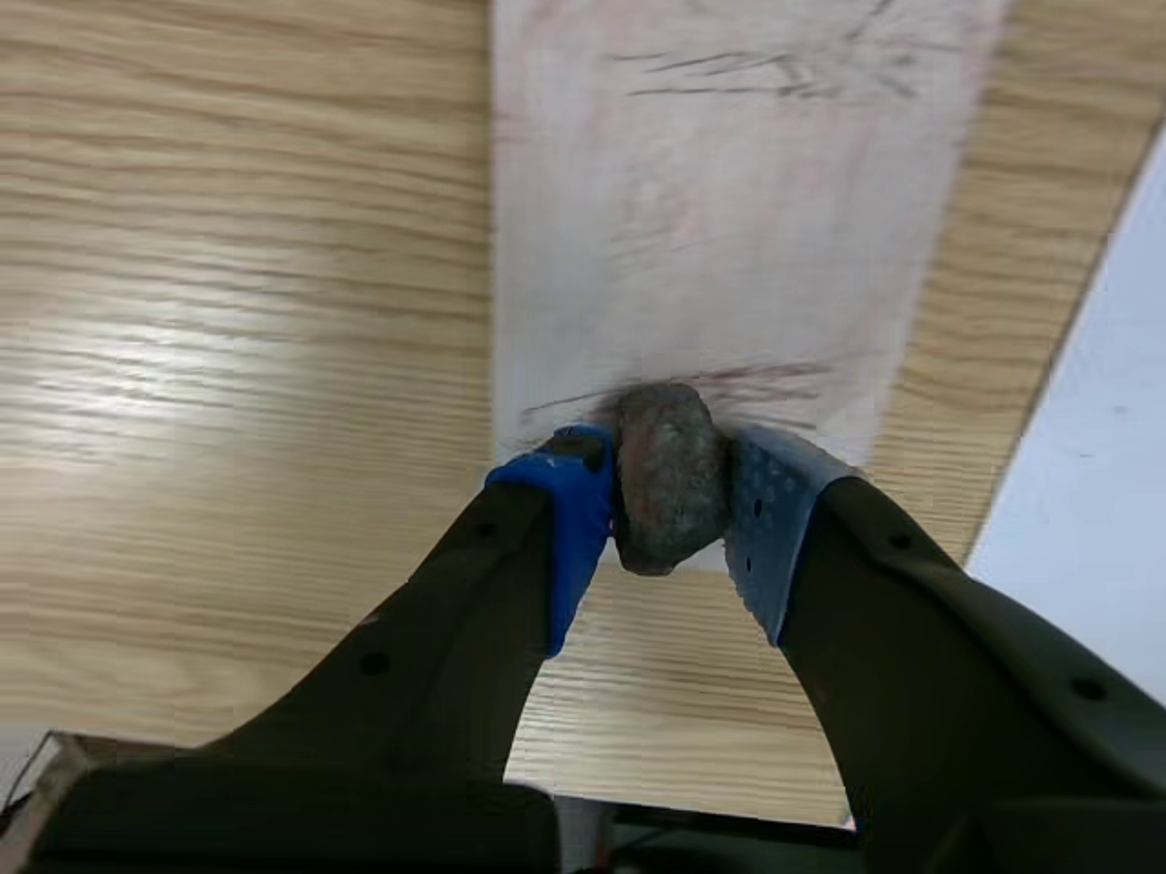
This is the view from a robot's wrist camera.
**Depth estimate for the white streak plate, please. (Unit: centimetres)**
9.8 cm

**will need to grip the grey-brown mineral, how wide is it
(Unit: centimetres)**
2.0 cm

